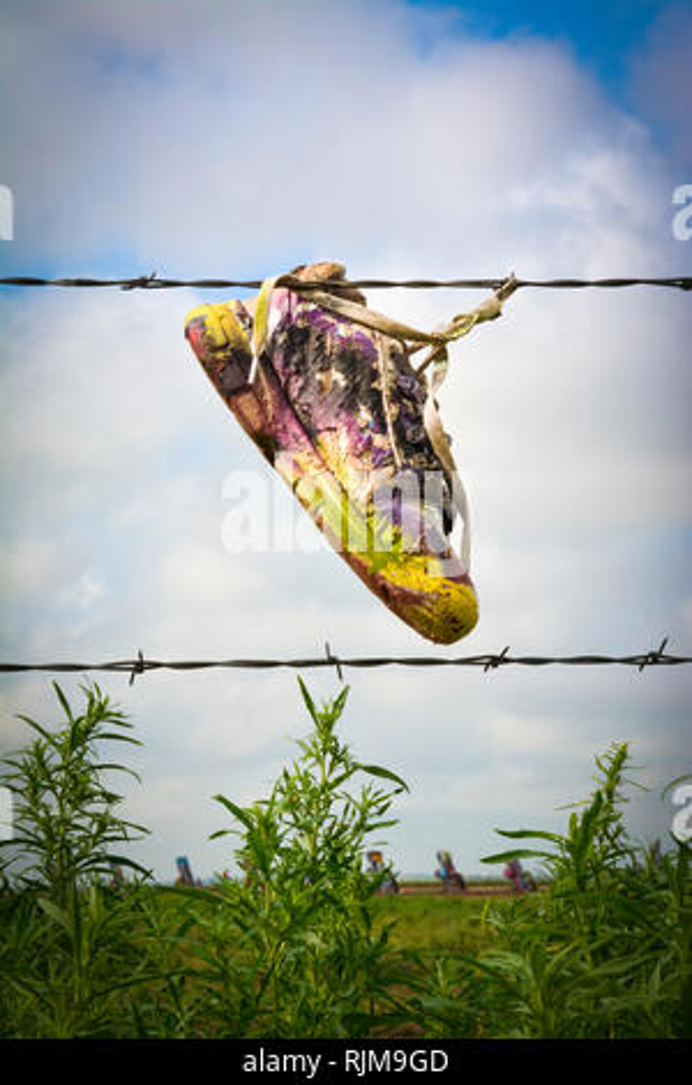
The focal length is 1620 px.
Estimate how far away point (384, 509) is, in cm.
104.1
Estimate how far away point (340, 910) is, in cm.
88.3
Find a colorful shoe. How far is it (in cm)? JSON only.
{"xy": [351, 435], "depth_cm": 106.6}
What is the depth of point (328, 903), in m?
0.882
